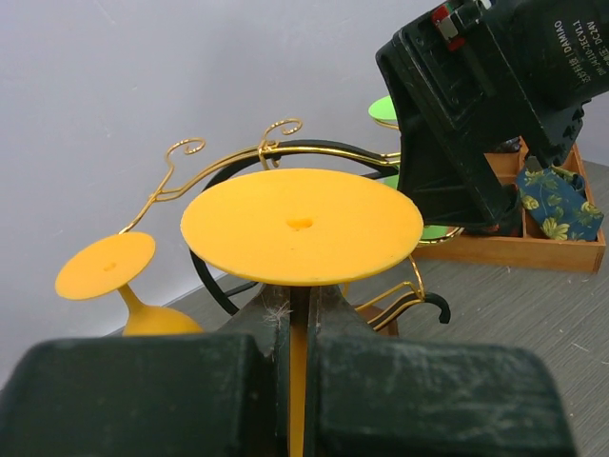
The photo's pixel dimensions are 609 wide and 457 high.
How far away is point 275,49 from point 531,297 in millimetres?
512

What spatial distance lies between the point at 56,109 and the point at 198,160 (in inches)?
7.74

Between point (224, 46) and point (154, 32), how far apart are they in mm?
96

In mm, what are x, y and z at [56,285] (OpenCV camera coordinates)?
(-179, 40, 267)

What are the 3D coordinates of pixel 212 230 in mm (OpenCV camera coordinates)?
(-27, 0, 110)

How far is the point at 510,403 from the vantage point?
0.031m

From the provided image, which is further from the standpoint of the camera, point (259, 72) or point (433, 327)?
point (259, 72)

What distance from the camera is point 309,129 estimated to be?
2.181 ft

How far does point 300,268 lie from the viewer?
0.097 meters

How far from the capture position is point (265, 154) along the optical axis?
327 mm

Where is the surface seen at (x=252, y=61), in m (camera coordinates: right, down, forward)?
(-0.080, -0.260, 0.571)

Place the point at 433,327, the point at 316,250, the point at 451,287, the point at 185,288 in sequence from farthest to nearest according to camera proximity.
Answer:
the point at 185,288 > the point at 451,287 > the point at 433,327 > the point at 316,250

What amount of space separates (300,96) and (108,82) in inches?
11.49

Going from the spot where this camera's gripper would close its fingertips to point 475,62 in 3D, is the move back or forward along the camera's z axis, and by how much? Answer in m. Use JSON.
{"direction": "forward", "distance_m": 0.023}

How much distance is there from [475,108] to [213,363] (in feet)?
0.600

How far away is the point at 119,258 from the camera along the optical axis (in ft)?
0.950

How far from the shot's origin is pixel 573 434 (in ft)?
0.096

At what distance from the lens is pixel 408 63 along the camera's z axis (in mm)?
159

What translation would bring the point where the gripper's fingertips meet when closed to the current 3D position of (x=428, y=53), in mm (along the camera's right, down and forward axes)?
(57, -95, 14)

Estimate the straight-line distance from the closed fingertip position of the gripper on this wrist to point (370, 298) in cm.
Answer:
41.7

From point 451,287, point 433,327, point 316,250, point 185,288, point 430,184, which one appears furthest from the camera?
point 185,288

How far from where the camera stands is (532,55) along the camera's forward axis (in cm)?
16.5

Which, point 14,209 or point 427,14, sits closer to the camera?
point 427,14

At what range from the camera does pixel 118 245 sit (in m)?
0.303

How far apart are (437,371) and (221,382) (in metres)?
0.019

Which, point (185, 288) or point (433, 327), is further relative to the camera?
point (185, 288)

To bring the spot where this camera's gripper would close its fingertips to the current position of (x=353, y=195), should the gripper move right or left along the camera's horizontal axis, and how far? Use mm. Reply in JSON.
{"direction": "right", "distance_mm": 19}
